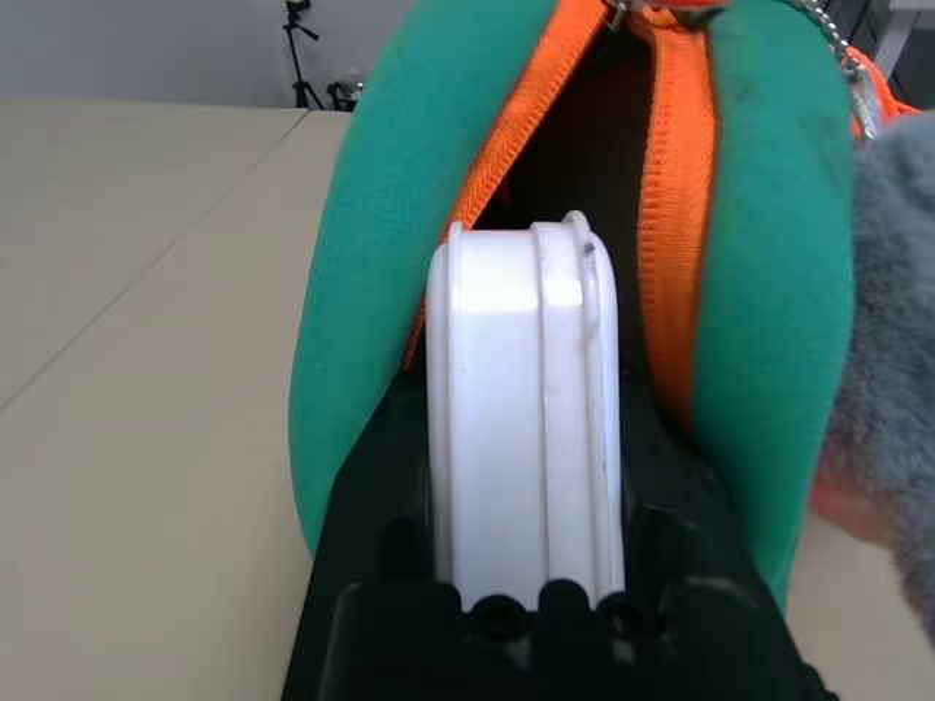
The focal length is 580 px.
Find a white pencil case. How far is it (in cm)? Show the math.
Pixel: (529, 424)
Endpoints: (429, 414), (619, 409)
Apparent size = sqrt((619 - 429)^2 + (414 - 409)^2) = 190 px
True size: about 2.7 cm
Depth = focal length * true size / apparent size = 580 * 2.7 / 190 = 8.2 cm
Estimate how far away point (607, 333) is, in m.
0.083
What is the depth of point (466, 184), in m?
0.103
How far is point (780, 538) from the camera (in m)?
0.091
